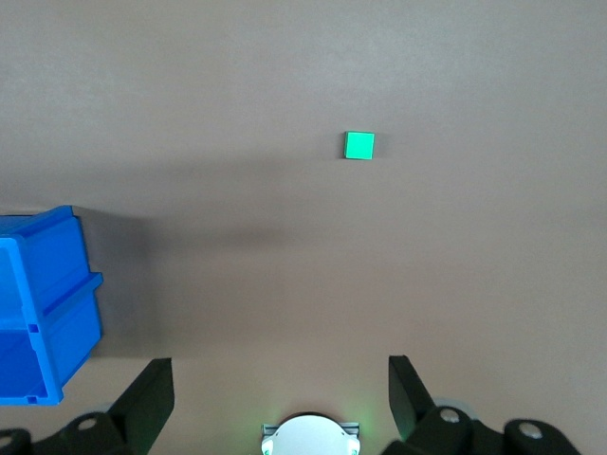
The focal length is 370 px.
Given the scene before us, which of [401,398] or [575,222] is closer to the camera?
[401,398]

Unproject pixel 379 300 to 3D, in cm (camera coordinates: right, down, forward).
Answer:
(12.2, 11.9, 60.8)

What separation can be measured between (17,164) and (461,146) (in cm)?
66.2

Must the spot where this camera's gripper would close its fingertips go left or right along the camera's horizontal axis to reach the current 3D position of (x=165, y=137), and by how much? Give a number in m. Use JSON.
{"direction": "left", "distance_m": 0.194}

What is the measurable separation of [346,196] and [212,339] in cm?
34.4

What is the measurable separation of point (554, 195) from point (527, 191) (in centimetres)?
4.1

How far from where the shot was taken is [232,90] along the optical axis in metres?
0.51

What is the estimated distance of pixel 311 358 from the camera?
25.63 inches

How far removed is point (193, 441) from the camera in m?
0.73

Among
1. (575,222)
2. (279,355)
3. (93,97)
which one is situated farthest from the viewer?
(279,355)

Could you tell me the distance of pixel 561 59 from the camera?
0.48m

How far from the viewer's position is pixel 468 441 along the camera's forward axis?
95 millimetres

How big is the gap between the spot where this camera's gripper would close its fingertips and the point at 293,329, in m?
0.48

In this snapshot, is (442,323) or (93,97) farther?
(442,323)

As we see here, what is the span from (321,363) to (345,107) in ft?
1.43

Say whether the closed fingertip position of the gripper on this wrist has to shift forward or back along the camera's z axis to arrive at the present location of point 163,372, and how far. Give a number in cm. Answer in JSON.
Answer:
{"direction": "back", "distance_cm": 2.4}

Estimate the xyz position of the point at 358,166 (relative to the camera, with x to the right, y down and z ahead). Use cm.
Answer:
(7.6, -9.2, 53.7)

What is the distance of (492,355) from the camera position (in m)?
0.64

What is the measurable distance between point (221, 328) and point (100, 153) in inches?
13.42

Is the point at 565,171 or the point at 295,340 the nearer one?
the point at 565,171

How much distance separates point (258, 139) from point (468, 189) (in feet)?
1.04

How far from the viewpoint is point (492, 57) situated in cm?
48.3

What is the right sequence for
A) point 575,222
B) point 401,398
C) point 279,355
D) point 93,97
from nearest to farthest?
1. point 401,398
2. point 93,97
3. point 575,222
4. point 279,355

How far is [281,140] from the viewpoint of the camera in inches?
20.81

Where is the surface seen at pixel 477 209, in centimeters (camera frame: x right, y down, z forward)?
(25.9, -2.9, 55.2)

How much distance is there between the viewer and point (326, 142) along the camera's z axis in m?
0.53

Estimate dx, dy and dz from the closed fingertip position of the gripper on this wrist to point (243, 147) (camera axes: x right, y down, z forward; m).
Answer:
(-0.080, -0.178, 0.370)
